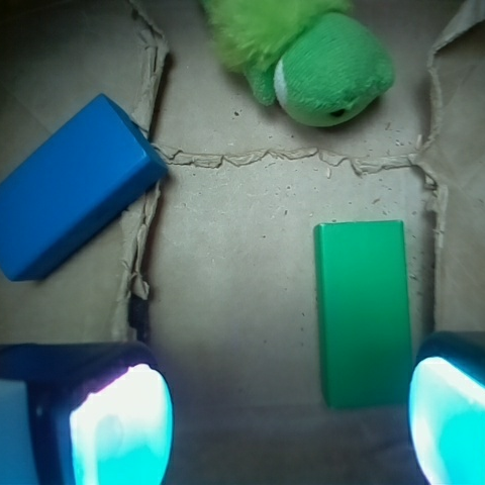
What width must the gripper clear to close on the green block at (363, 308)?
Answer:
~1.2 inches
How long would the green block at (363, 308) be if I held it up to a ruler?
Answer:
~2.5 inches
